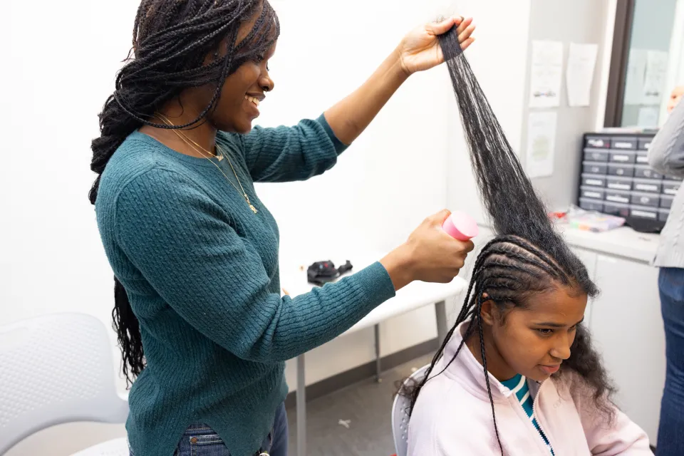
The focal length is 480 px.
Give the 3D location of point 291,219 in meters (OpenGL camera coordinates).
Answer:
(-0.22, 0.04, -2.10)

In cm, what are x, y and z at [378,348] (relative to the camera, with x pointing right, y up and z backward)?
(19, -63, -250)

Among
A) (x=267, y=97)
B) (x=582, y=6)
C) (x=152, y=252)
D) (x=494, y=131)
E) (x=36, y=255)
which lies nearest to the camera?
(x=152, y=252)

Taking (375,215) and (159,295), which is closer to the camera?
(159,295)

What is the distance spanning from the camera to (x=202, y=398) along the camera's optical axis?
816 mm

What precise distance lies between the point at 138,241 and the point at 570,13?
230 centimetres

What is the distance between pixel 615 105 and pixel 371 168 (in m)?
1.33

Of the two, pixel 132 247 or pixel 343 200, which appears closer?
pixel 132 247

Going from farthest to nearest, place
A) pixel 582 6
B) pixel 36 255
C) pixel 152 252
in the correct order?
1. pixel 582 6
2. pixel 36 255
3. pixel 152 252

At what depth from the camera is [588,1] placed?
7.50ft

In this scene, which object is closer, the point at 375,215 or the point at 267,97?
the point at 267,97

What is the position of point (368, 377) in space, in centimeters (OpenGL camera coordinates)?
(14, -80, -256)

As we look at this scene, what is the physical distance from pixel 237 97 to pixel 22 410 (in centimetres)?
107

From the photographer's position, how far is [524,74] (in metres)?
2.13

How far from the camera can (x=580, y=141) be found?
8.00ft

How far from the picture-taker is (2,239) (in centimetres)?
153

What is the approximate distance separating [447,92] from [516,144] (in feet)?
1.60

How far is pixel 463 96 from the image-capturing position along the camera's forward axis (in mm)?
936

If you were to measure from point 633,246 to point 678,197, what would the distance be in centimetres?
56

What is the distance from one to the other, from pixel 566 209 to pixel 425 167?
29.6 inches

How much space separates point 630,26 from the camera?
93.1 inches

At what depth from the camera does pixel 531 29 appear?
2082mm

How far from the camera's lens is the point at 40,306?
164 centimetres
